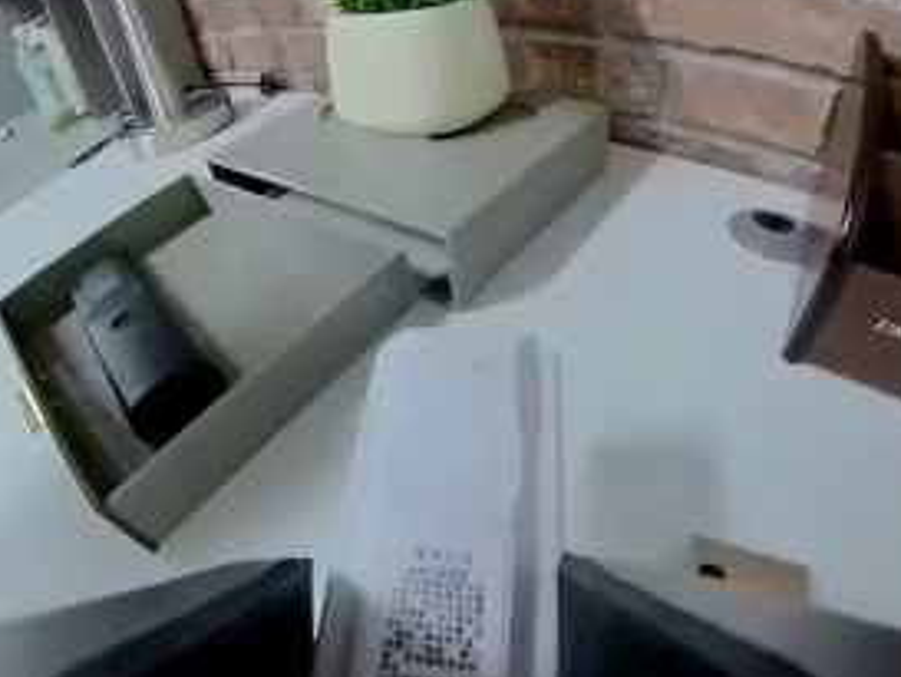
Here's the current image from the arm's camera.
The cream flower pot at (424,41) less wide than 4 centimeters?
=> no
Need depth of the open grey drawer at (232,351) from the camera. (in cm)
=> 26.2 centimeters
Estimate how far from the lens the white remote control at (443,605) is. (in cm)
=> 8.7 centimeters
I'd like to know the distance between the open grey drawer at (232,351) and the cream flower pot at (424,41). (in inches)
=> 8.3 inches
